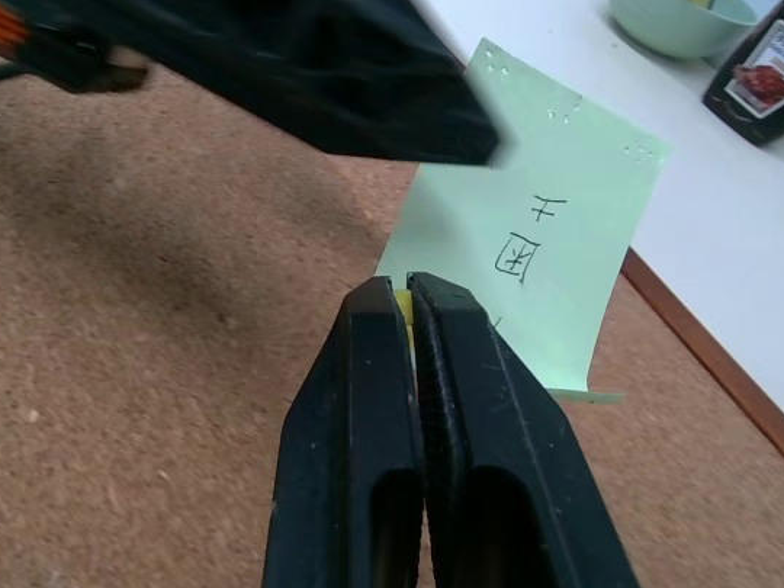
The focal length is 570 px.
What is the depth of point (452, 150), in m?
0.122
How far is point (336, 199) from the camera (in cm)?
22.5
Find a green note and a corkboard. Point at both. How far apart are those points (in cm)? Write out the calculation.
Green note: pixel (532, 231), depth: about 12.6 cm
Corkboard: pixel (135, 263), depth: about 17.6 cm
Difference across the image: about 10.7 cm
Depth difference = 17.6 - 12.6 = 5.0 cm
Straight-line distance = sqrt(difference across the image^2 + depth difference^2) = sqrt(10.7^2 + 5.0^2) = 11.8 cm
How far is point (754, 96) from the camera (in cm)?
44.0
